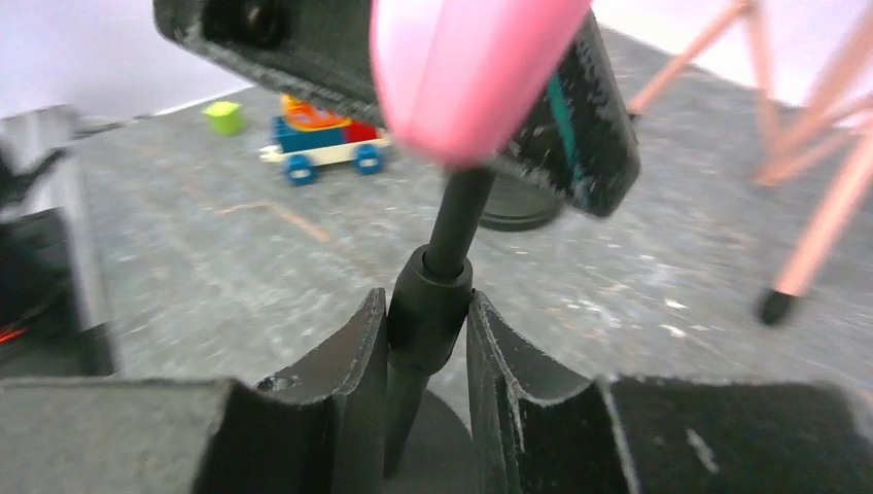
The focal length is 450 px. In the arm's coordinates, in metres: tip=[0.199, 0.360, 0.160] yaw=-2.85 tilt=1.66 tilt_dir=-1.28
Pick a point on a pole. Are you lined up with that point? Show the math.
Pole: pixel (461, 221)
Spot straight below the gripper: (427, 442)
Error right in the picture ~ 0.007 m
Error up in the picture ~ -0.011 m (measured parallel to the ground, though from here the point appears above the landing spot)
Picture right, in the arm's axes = (cos(yaw), sin(yaw)) = (cos(-2.85), sin(-2.85)) = (-0.958, -0.287)
Picture up, in the arm's axes = (-sin(yaw), cos(yaw)) = (0.287, -0.958)
Move = error right * picture right + error up * picture up = 0.007 * (-0.958, -0.287) + (-0.011) * (0.287, -0.958) = (-0.010, 0.009) m
Goal = tip + move = (0.199, 0.360) + (-0.010, 0.009) = (0.189, 0.369) m
Distance to move = sqrt((-0.010)**2 + 0.009**2) = 0.013 m
Lined up (within 0.02 m)? 0.013 < 0.02, so yes
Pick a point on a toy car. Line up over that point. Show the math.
Toy car: pixel (319, 144)
Spot straight below the gripper: (427, 442)
Error right in the picture ~ -0.101 m
Error up in the picture ~ 0.260 m
Picture right, in the arm's axes = (cos(yaw), sin(yaw)) = (cos(-2.85), sin(-2.85)) = (-0.958, -0.287)
Picture up, in the arm's axes = (-sin(yaw), cos(yaw)) = (0.287, -0.958)
Move = error right * picture right + error up * picture up = -0.101 * (-0.958, -0.287) + 0.260 * (0.287, -0.958) = (0.171, -0.220) m
Goal = tip + move = (0.199, 0.360) + (0.171, -0.220) = (0.370, 0.140) m
Distance to move = sqrt(0.171**2 + (-0.220)**2) = 0.279 m
Lined up to begin with (within 0.02 m)? 0.279 >= 0.02, so no
